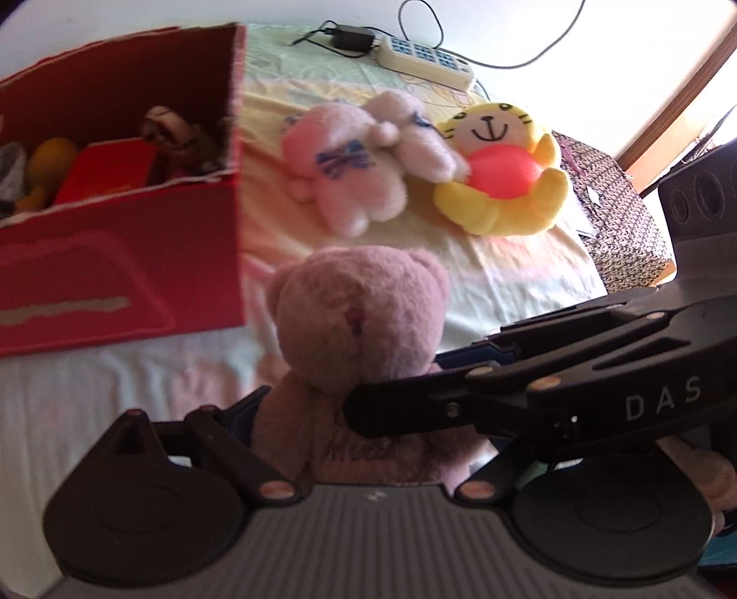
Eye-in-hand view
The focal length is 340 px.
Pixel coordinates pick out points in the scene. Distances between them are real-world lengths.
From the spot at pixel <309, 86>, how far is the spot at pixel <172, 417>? Around 40.6 centimeters.
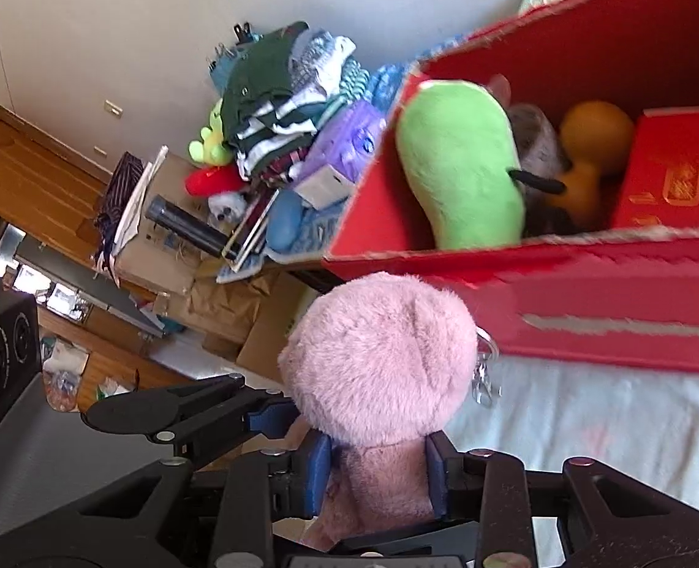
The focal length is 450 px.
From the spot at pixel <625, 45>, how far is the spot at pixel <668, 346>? Around 19.3 centimeters.
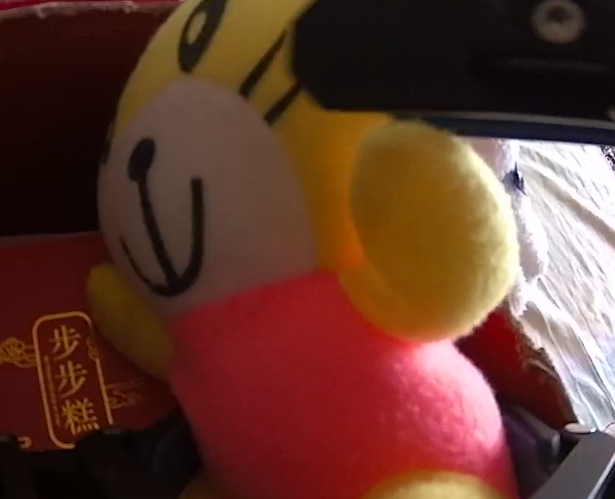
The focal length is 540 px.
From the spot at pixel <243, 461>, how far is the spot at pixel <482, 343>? Around 7.5 centimeters.
